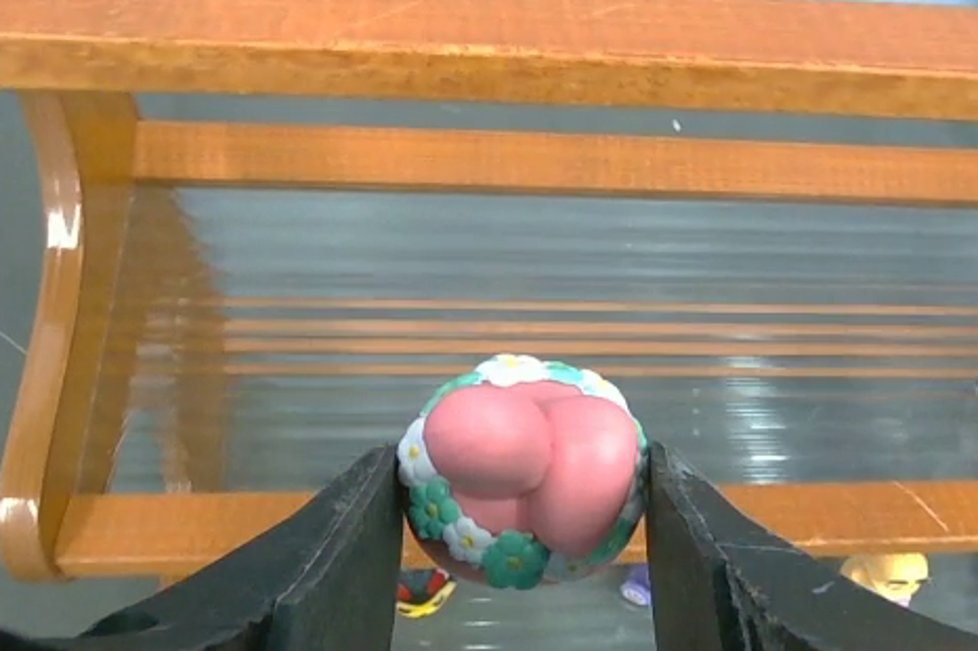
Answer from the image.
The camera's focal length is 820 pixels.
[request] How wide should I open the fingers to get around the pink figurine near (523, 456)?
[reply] Around 40 mm.
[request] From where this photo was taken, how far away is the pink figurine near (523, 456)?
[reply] Around 119 mm.
